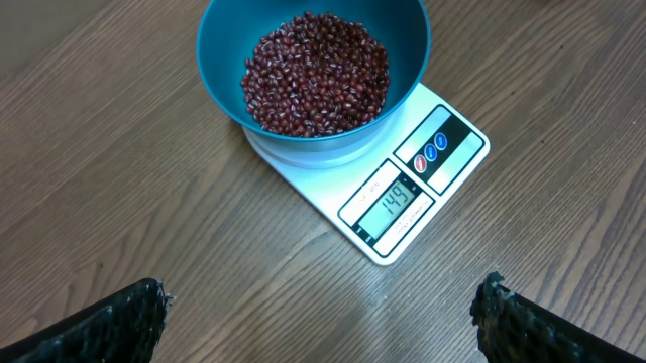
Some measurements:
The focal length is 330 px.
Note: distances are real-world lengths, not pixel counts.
[INFO] point (472,56) / point (613,37) distance: 14.4 centimetres.
[INFO] point (278,165) z distance from camera: 28.9 centimetres.
[INFO] point (278,165) / point (98,248) distance: 18.5 centimetres.
[INFO] point (356,34) ↔ point (38,277) distance: 36.2 centimetres.
